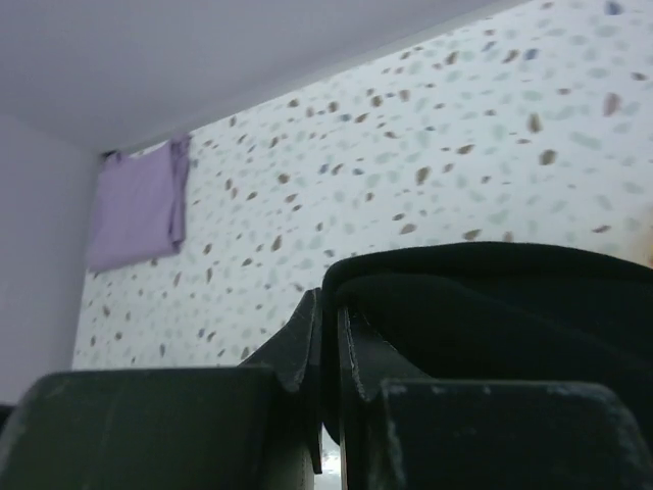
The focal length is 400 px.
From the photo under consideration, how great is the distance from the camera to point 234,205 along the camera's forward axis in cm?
65.0

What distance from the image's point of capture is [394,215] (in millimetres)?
510

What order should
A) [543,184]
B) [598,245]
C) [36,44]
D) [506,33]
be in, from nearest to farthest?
[598,245] → [543,184] → [506,33] → [36,44]

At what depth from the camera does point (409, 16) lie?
53.3 cm

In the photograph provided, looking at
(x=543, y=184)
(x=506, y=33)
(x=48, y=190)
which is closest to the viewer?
(x=543, y=184)

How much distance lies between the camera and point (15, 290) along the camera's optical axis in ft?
2.392

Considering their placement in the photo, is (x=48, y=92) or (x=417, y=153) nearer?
(x=417, y=153)

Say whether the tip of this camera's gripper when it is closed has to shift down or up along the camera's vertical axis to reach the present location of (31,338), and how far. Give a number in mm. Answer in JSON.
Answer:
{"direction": "down", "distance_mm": 144}

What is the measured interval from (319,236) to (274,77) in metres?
0.287

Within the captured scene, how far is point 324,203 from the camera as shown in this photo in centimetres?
56.6

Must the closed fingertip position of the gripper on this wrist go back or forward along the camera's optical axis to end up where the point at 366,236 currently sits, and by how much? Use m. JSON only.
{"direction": "forward", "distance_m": 0.373}

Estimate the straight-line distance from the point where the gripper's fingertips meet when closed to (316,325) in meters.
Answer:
0.044

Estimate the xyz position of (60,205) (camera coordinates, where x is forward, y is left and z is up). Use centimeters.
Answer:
(81.9, 56.5, 9.4)

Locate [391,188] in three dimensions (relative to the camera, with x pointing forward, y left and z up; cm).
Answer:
(52.1, -7.3, 8.2)

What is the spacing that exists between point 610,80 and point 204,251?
589 mm

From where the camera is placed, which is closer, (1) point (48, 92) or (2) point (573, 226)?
(2) point (573, 226)

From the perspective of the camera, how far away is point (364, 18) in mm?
538

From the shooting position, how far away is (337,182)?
0.563 meters

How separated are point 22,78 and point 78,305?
431 mm

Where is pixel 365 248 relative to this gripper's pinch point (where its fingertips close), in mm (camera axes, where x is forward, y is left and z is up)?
(370, -41, 22)

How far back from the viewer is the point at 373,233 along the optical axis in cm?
51.8

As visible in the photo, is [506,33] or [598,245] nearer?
[598,245]

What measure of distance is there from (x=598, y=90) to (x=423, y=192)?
0.213 m

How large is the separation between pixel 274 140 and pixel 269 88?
98 millimetres

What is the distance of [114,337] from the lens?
722 mm

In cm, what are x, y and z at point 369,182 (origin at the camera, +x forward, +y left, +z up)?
(53.8, -4.7, 9.2)

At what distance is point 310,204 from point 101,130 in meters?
0.517
